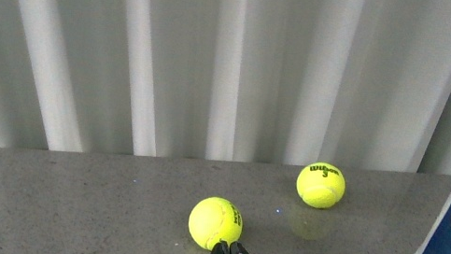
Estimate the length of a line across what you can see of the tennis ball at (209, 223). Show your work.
Real size ≈ 6.5 cm
Edge pixels: (189, 230), (240, 214)
Size in the image = √((240 − 189)² + (230 − 214)²) = 53 px
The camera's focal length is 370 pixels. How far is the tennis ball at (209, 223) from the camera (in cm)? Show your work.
Distance = focal length × real size / size in the image = 370 × 6.5 / 53 = 45.4 cm
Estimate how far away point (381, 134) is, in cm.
65.6
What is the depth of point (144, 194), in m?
0.575
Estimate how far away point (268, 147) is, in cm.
68.7
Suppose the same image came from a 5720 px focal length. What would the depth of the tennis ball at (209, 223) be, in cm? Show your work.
Distance = focal length × real size / size in the image = 5720 × 6.5 / 53 = 701.5 cm
